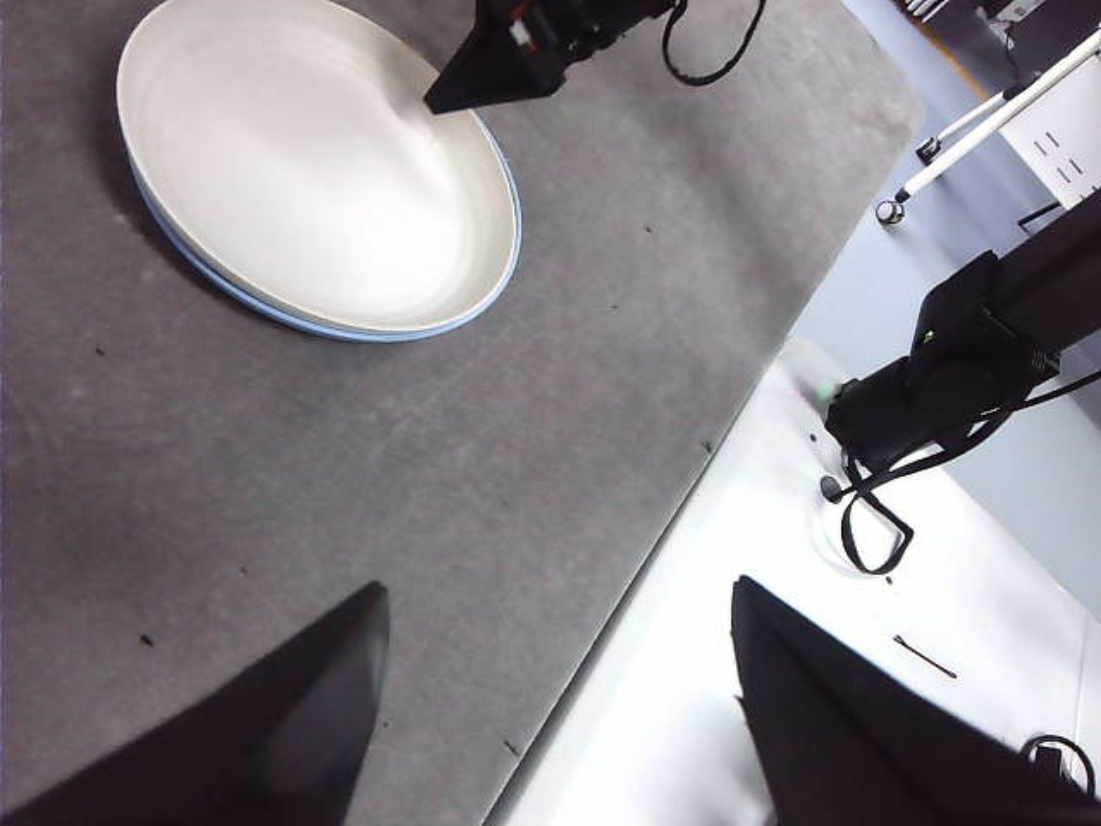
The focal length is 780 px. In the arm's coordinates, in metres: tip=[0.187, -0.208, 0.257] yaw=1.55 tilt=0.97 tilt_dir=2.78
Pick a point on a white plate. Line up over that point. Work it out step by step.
White plate: at (353, 210)
Where the gripper would land: (302, 770)
Offset right in the image ~ -0.021 m, after correcting for the viewing angle (in raw pixels, the point is right of the landing spot)
Offset up in the image ~ 0.273 m
Image right, in the arm's axes = (cos(yaw), sin(yaw)) = (cos(1.55), sin(1.55)) = (0.021, 1.000)
Image up, in the arm's axes = (-sin(yaw), cos(yaw)) = (-1.000, 0.021)
Move = offset right * image right + offset up * image up = -0.021 * (0.021, 1.000) + 0.273 * (-1.000, 0.021) = (-0.273, -0.015) m
Goal = tip + move = (0.187, -0.208) + (-0.273, -0.015) = (-0.086, -0.223) m
Length of the move = sqrt((-0.273)**2 + (-0.015)**2) = 0.273 m
Lined up before the move (within 0.02 m)? 0.273 >= 0.02, so no
